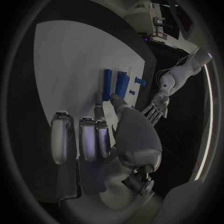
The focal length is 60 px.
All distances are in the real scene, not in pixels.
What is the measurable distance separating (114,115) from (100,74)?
0.13 metres

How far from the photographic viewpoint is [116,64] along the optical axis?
142mm

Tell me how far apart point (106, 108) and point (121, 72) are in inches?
3.49

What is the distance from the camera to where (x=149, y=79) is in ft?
1.52

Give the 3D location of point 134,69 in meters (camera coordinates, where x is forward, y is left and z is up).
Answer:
(0.203, -0.088, 0.127)

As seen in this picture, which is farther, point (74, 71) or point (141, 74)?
point (141, 74)

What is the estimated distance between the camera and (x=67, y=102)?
9.4cm

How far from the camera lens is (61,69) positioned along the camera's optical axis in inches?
2.71

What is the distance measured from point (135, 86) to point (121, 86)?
0.16 metres

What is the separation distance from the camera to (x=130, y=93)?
234 millimetres

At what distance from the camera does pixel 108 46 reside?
10.6 cm

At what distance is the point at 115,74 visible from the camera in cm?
15.3

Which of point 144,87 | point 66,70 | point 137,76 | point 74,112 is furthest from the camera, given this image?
point 144,87

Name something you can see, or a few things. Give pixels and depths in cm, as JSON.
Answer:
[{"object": "bar", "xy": [108, 83], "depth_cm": 12.4}]

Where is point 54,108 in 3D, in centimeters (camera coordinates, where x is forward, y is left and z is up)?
(7.9, 9.3, 0.5)

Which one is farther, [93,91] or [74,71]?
[93,91]

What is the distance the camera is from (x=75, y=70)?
0.277 ft

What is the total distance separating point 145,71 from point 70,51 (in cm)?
39.2
